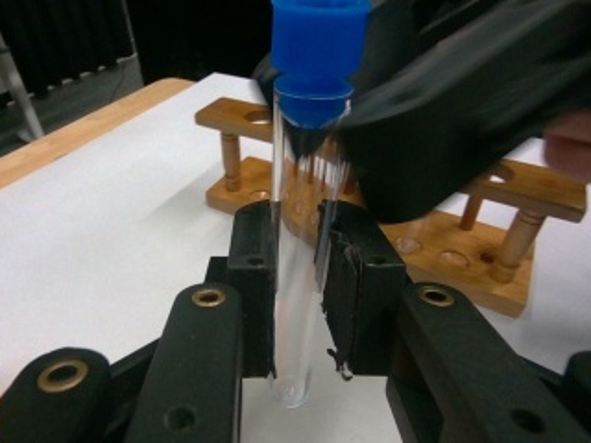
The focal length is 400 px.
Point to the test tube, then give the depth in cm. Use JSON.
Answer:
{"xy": [294, 277], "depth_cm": 8.3}

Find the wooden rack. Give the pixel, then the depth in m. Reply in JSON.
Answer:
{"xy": [460, 250], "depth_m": 0.287}

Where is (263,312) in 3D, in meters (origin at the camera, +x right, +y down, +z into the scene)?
(-0.006, 0.018, 0.077)

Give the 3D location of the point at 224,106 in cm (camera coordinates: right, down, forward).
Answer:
(-5.3, -8.6, 29.4)

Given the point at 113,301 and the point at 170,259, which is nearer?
the point at 113,301

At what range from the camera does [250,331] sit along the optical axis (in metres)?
0.08

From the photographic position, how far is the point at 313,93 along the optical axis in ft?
0.20

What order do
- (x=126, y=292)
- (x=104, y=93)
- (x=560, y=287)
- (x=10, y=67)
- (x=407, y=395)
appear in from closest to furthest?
(x=407, y=395) → (x=126, y=292) → (x=560, y=287) → (x=10, y=67) → (x=104, y=93)

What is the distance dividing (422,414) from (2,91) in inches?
75.56

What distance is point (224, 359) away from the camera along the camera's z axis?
55 mm

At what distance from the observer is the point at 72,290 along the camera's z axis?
0.868ft

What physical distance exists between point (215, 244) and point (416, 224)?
0.494ft

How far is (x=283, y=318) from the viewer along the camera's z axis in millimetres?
89

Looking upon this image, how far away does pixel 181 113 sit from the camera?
47.9cm

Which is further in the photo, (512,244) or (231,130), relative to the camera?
(231,130)

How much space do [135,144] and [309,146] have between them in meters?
0.40

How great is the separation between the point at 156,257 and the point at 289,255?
23.5 centimetres

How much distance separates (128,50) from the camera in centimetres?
239.8

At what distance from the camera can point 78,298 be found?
0.26m
